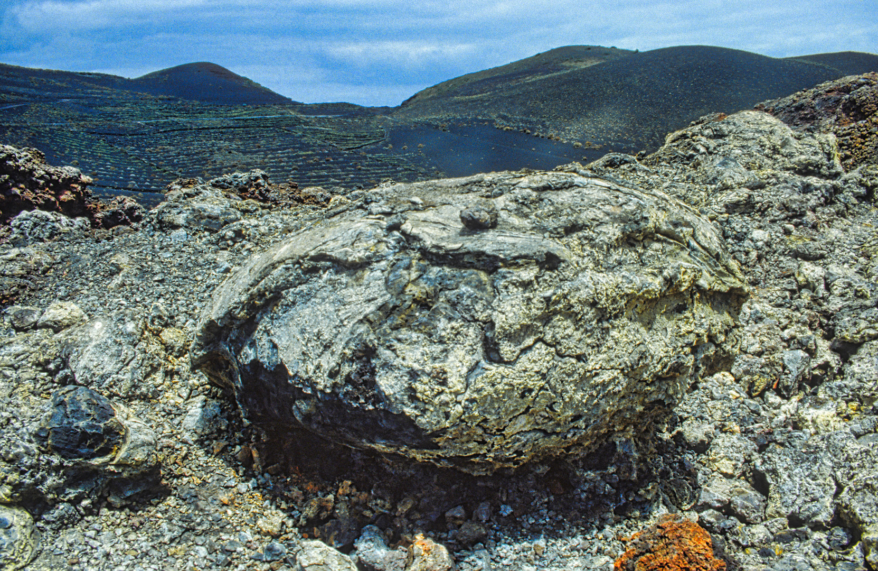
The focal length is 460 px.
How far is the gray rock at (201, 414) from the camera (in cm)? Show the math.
Edge pixels: (214, 399), (196, 434)
True size: about 23.7 cm
Apparent size = sqrt((214 - 196)^2 + (434 - 399)^2) = 39 px
Depth = focal length * true size / apparent size = 460 * 23.7 / 39 = 279.5 cm
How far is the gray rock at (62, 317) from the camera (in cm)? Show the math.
Edge pixels: (37, 327), (80, 308)
True size: about 32.5 cm
Apparent size = sqrt((80 - 37)^2 + (327 - 308)^2) = 47 px
Depth = focal length * true size / apparent size = 460 * 32.5 / 47 = 318.1 cm
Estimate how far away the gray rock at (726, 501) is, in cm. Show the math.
Edge pixels: (700, 490), (765, 507)
True size: about 36.2 cm
Apparent size = sqrt((765 - 700)^2 + (507 - 490)^2) = 67 px
Depth = focal length * true size / apparent size = 460 * 36.2 / 67 = 248.5 cm
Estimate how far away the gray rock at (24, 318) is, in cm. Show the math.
Edge pixels: (7, 311), (41, 311)
True size: about 23.8 cm
Apparent size = 41 - 7 = 34 px
Depth = focal length * true size / apparent size = 460 * 23.8 / 34 = 322.0 cm
